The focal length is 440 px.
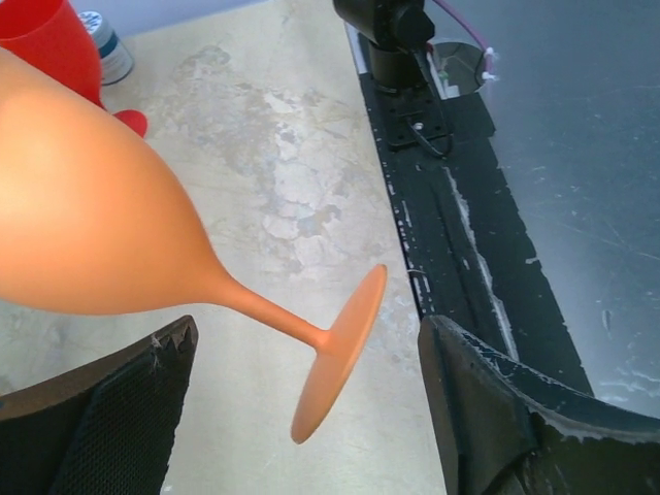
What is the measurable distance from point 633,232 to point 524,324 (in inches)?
5.21

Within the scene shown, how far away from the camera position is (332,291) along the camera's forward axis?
1.366ft

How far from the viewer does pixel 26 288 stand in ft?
0.460

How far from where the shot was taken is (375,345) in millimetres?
384

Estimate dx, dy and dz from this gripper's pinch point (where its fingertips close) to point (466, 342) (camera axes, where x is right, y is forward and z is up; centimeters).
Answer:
(4.1, -3.0, 0.1)

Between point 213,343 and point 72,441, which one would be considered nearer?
point 72,441

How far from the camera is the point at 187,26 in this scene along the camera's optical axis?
26.12 inches

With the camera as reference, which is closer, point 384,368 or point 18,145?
point 18,145

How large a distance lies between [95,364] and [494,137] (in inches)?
17.34

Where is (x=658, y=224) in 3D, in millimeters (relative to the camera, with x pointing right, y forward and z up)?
(289, 379, 20)

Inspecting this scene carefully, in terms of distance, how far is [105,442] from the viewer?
8.9 centimetres

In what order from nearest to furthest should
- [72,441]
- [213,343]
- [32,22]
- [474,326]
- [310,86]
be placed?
[72,441]
[474,326]
[213,343]
[32,22]
[310,86]

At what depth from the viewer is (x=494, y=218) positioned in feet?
1.350

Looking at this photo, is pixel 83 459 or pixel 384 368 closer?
pixel 83 459

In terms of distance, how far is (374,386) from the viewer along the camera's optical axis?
0.368 metres

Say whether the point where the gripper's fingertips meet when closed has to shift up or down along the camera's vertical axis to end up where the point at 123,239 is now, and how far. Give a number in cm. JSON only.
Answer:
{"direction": "up", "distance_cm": 2.9}

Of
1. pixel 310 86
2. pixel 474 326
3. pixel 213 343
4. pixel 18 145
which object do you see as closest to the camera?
pixel 18 145

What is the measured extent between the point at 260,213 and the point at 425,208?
17.2 cm

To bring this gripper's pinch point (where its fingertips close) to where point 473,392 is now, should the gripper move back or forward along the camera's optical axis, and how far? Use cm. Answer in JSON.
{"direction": "back", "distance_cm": 4.5}

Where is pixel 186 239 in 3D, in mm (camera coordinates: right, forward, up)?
(-50, 154, 3)

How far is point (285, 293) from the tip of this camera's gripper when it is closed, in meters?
0.279

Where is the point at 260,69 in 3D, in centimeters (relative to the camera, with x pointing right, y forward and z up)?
(-9.1, 58.5, 23.3)

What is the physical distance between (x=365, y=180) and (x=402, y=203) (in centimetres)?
5.1

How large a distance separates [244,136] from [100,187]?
41.2cm

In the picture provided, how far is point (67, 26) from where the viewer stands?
43.5cm

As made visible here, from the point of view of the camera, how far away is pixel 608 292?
361 mm

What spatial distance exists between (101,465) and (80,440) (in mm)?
11
